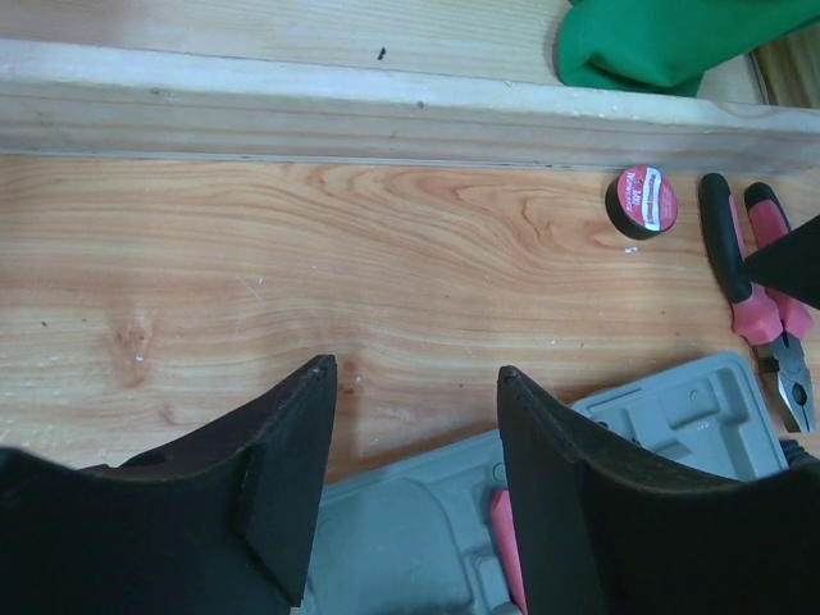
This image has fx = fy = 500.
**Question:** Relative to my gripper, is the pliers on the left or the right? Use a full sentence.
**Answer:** Aligning the TCP with the pliers requires a shift to the right.

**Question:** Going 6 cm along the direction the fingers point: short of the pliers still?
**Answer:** yes

